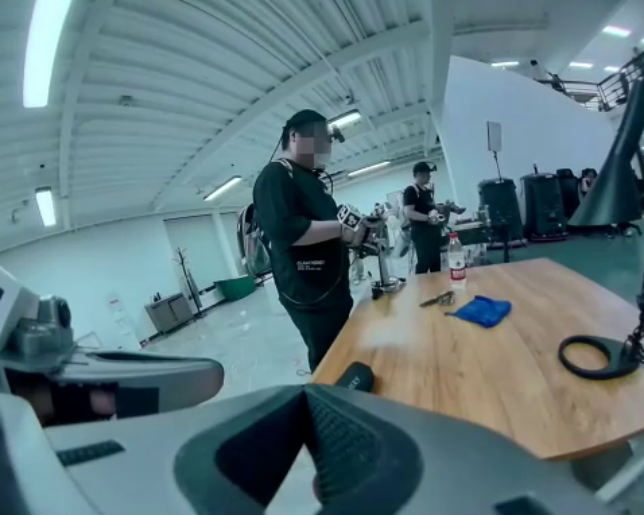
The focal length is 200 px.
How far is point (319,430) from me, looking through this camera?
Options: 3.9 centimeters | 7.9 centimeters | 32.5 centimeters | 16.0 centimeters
7.9 centimeters
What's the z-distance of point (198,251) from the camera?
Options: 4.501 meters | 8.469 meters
4.501 meters
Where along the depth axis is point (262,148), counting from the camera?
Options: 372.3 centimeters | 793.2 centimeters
372.3 centimeters
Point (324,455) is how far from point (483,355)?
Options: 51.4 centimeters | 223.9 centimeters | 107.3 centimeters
51.4 centimeters
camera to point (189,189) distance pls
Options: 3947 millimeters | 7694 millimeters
3947 millimeters
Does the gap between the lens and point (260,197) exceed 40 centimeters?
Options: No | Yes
Yes
